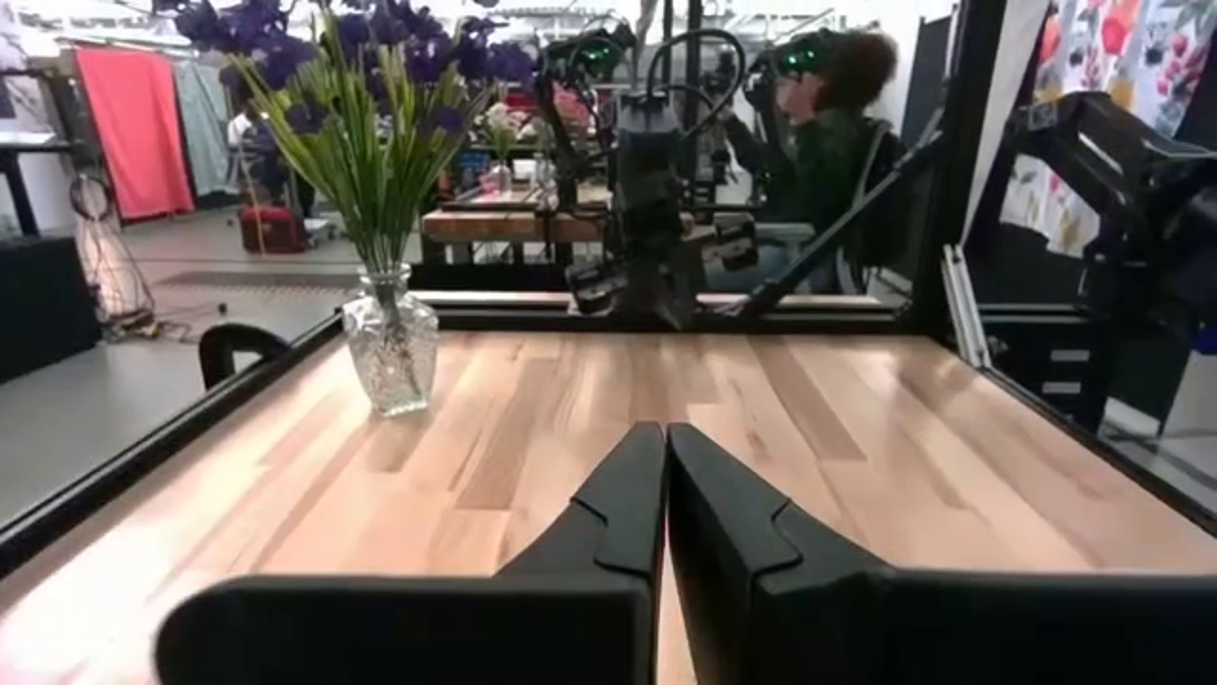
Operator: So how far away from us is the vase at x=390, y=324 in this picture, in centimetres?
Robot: about 52.0 centimetres
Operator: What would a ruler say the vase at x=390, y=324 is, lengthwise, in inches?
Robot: about 5.0 inches
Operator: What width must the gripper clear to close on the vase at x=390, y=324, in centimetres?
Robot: about 7.3 centimetres
